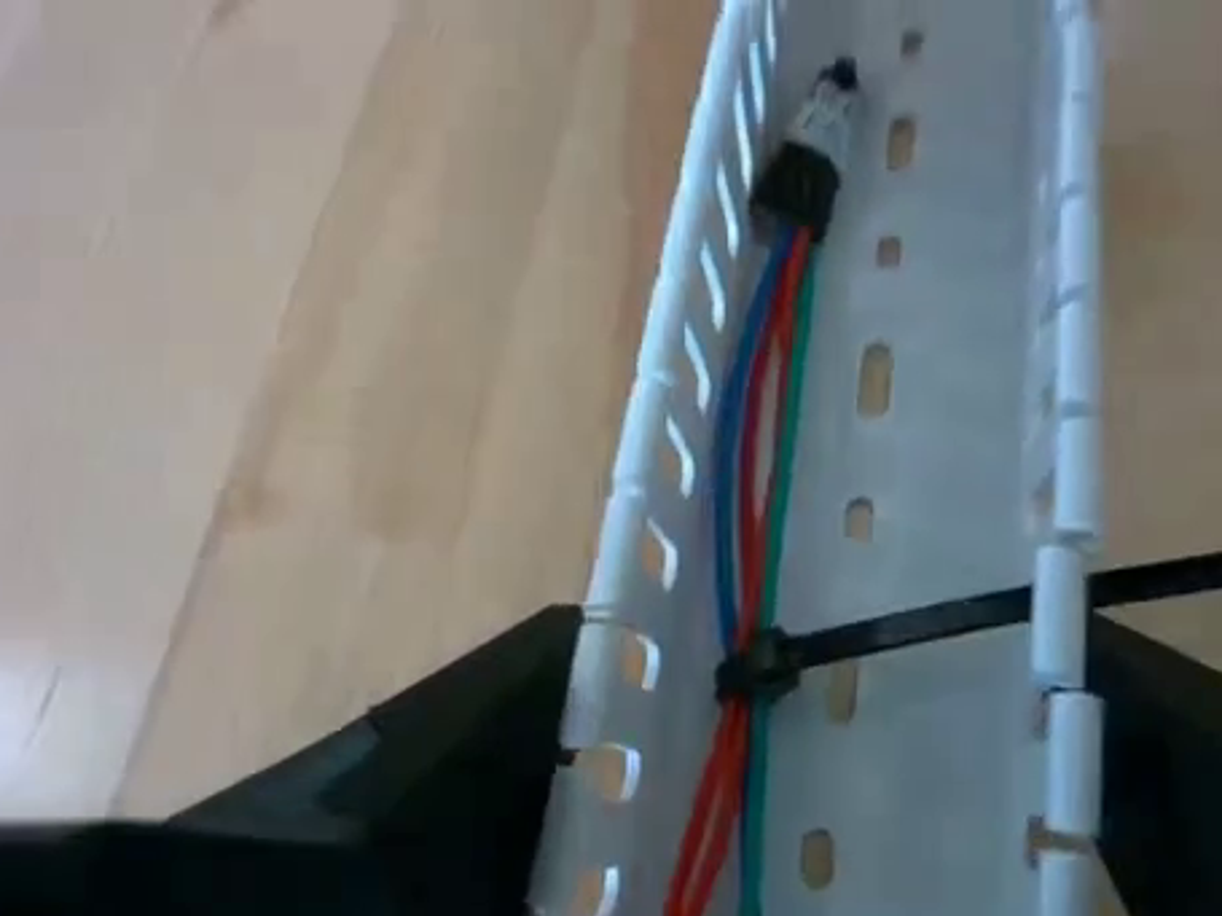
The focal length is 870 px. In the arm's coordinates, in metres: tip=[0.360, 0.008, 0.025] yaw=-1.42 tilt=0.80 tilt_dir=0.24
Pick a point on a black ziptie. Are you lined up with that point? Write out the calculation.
Black ziptie: pixel (742, 670)
Spot straight below the gripper: (817, 682)
Error right in the picture: about -0.011 m
Error up in the picture: about 0.002 m
Picture right, in the arm's axes = (cos(yaw), sin(yaw)) = (cos(-1.42), sin(-1.42)) = (0.150, -0.989)
Picture up, in the arm's axes = (-sin(yaw), cos(yaw)) = (0.989, 0.150)
Move = error right * picture right + error up * picture up = -0.011 * (0.150, -0.989) + 0.002 * (0.989, 0.150) = (0.000, 0.011) m
Target = tip + move = (0.360, 0.008) + (0.000, 0.011) = (0.360, 0.019) m
Distance to move = sqrt(0.000^2 + 0.011^2) = 0.011 m
Lined up (within 0.02 m)? 0.011 < 0.02, so yes
